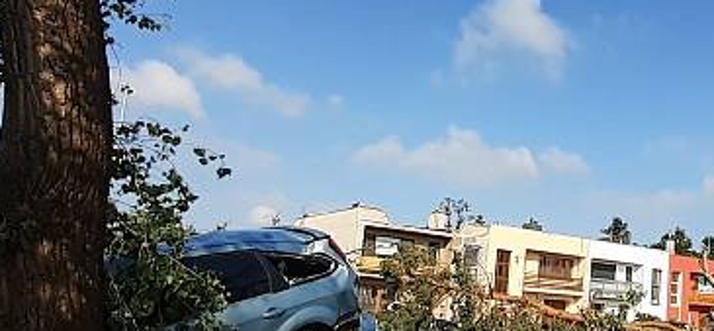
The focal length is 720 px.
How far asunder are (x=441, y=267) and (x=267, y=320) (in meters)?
6.62

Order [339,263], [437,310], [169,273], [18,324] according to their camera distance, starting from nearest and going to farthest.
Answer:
[18,324]
[169,273]
[339,263]
[437,310]

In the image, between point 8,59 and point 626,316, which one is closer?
point 8,59

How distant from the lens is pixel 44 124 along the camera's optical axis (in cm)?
464

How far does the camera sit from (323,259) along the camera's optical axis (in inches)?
307

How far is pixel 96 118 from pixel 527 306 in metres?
7.11

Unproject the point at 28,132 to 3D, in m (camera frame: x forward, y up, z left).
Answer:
(4.63, 0.16, 1.77)

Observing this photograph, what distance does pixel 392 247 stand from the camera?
1600 inches

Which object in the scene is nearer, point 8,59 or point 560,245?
point 8,59

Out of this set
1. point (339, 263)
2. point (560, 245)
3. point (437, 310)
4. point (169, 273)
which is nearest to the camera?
point (169, 273)

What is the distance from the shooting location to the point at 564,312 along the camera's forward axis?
357 inches

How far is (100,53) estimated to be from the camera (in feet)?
16.2

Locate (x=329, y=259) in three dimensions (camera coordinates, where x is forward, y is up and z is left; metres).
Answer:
(7.87, -1.01, 0.25)

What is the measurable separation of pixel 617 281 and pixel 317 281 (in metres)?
40.5

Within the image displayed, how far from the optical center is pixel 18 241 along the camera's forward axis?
4.62m

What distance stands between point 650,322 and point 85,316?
5642 mm

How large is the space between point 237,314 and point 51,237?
2293mm

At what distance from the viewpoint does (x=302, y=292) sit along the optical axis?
7280 millimetres

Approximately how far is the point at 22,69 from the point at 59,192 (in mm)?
719

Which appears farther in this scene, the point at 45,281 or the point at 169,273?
the point at 169,273

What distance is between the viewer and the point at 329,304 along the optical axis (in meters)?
7.48

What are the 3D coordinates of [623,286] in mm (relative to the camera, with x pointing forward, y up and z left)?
(43174, -7642, -16767)

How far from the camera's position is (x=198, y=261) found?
6755 mm
